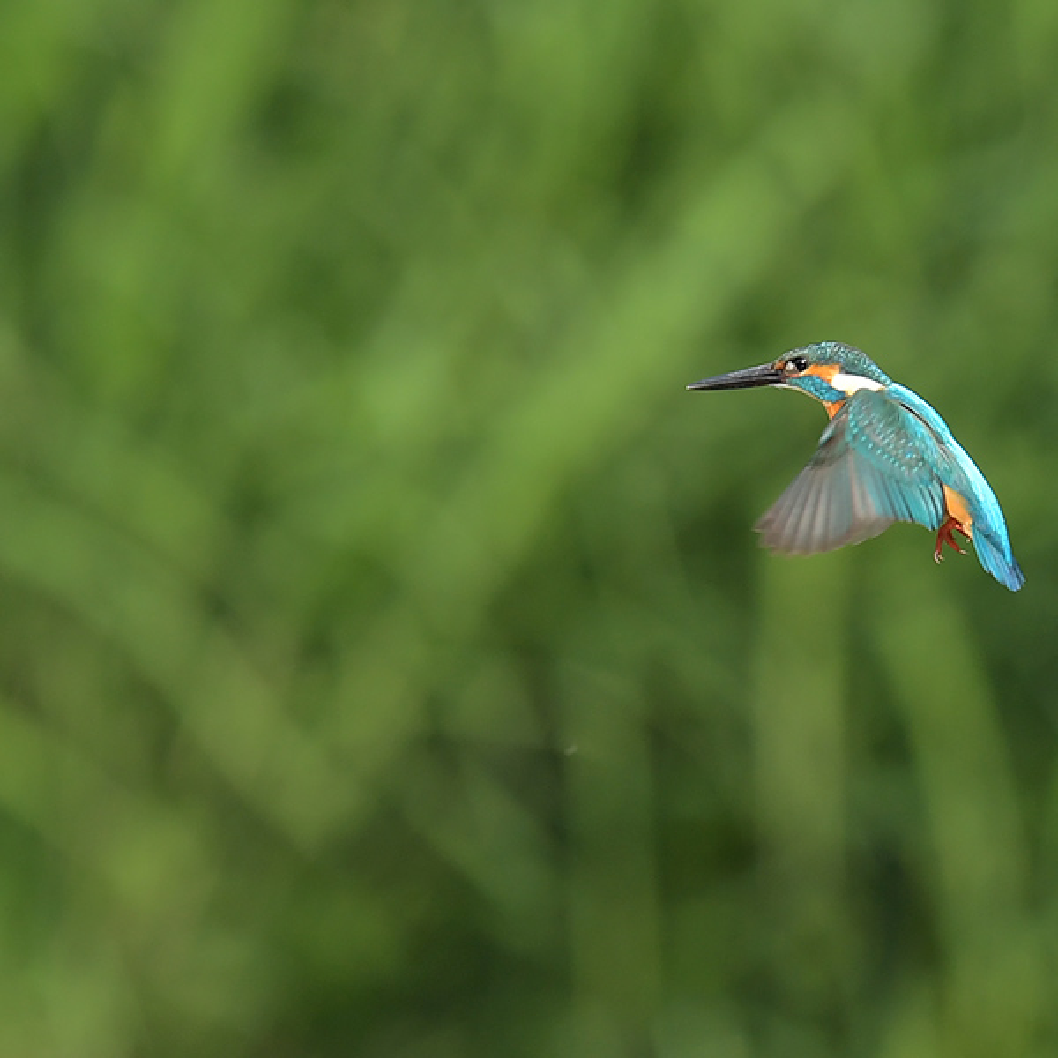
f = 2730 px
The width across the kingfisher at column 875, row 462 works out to 7.6 centimetres.
